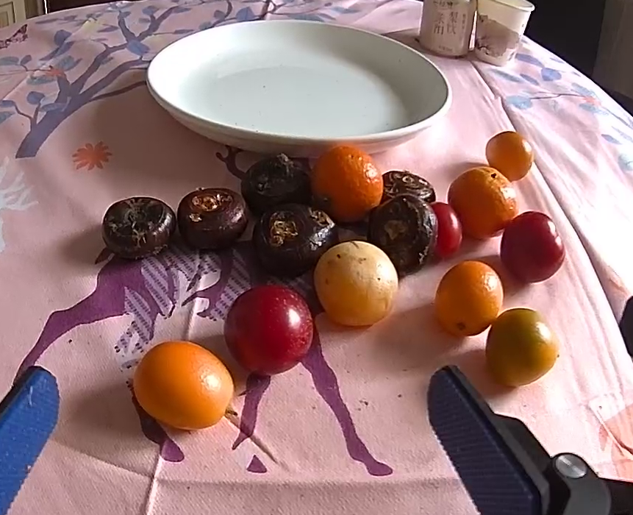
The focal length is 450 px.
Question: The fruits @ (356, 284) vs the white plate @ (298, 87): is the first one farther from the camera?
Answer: No.

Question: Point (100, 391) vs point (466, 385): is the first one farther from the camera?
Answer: Yes.

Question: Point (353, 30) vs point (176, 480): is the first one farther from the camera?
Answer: Yes.

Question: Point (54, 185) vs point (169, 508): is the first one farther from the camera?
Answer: Yes.

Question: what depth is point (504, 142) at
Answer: Roughly 31.2 cm.

